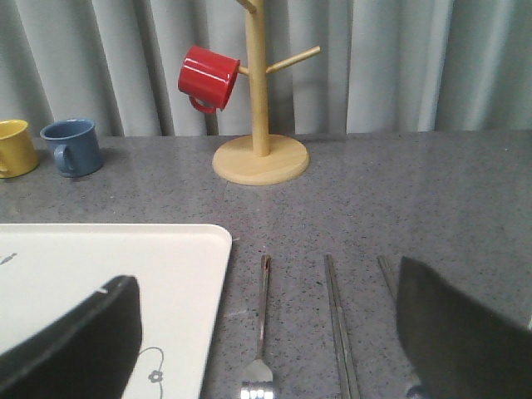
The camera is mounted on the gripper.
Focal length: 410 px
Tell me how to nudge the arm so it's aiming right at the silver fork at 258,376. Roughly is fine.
1 cm left, then 18 cm down
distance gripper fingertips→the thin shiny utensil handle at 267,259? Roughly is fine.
33 cm
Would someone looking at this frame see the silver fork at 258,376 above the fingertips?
no
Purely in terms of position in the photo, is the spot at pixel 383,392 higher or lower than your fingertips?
lower
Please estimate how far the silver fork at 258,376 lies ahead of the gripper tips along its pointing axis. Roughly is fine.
16 cm
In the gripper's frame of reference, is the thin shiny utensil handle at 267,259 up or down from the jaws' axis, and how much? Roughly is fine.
15 cm down
